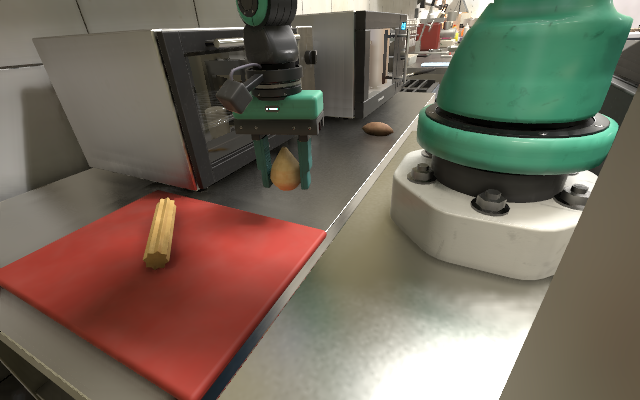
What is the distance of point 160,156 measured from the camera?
0.513 meters

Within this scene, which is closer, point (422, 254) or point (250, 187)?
point (422, 254)

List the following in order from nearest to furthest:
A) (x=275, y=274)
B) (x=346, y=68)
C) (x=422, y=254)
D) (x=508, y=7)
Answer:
(x=508, y=7) < (x=422, y=254) < (x=275, y=274) < (x=346, y=68)

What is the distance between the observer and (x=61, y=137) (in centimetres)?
63.8

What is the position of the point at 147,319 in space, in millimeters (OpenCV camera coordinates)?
(-166, 115, 289)

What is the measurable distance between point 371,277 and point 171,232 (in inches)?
11.49

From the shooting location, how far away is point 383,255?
252mm

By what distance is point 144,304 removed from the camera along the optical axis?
30.6 cm

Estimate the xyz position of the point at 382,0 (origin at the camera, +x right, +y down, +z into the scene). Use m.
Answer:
(0.478, -1.526, 2.295)

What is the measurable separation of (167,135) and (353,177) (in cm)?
32.7

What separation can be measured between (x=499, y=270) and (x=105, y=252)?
0.440 metres

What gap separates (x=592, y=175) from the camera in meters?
0.261

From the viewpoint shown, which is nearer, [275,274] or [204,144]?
[275,274]

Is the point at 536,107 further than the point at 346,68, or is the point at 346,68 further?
the point at 346,68

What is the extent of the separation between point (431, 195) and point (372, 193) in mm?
108

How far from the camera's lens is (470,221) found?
0.215 meters

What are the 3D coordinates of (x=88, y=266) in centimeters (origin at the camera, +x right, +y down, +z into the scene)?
(-28.0, 8.0, 36.2)

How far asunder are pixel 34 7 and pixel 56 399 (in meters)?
0.769

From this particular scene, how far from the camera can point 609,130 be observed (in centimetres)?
20.0

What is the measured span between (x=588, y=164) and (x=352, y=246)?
17.5 cm

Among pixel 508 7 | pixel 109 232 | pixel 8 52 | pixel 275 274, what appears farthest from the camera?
pixel 8 52

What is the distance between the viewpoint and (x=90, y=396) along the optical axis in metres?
0.240

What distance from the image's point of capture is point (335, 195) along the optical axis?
514 mm
